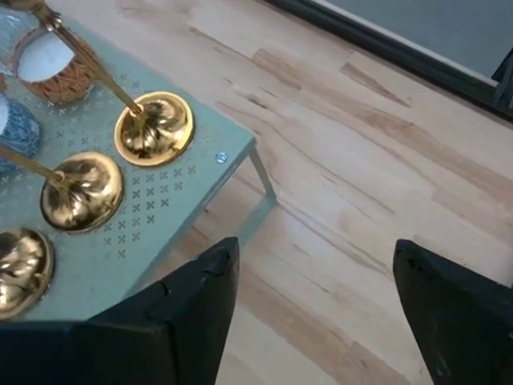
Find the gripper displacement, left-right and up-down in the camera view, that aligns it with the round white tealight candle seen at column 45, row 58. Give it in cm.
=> 20.6 to the left, 6.2 up
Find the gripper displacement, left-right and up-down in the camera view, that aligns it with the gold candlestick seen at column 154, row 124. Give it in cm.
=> 11.4 to the left, 1.2 up
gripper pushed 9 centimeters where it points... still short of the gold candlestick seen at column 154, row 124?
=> yes
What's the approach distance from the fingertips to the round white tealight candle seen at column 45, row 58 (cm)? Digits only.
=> 20.5
